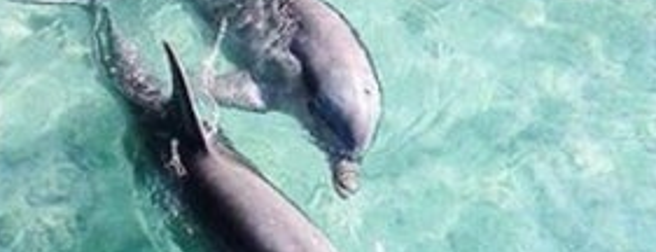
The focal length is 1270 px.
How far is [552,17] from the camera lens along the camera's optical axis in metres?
5.94

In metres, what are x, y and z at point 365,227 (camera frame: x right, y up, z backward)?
(0.15, -0.42, -5.25)

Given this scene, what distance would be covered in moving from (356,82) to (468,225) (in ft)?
3.55

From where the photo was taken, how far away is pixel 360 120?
14.8 ft

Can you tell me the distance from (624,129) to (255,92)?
5.63 ft

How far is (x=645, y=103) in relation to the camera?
5.66m

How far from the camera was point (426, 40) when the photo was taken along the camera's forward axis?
5833mm

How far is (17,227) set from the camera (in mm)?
5358

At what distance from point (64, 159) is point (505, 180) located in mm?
1926

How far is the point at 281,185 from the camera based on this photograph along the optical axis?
521cm

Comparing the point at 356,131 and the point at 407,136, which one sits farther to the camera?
the point at 407,136

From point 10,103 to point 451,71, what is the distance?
6.64ft

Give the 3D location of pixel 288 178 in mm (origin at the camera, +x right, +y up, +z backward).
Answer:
(-164, -217, -5244)

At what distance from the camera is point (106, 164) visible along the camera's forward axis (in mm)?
5502

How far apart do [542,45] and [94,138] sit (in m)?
2.08

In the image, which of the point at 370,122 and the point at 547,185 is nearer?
the point at 370,122

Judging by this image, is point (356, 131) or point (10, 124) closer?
point (356, 131)

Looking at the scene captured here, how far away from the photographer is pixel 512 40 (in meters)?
5.86

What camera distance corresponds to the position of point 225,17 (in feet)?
17.0

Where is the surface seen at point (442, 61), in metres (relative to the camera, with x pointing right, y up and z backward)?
(0.52, 0.29, -5.77)

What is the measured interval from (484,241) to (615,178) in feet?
2.17
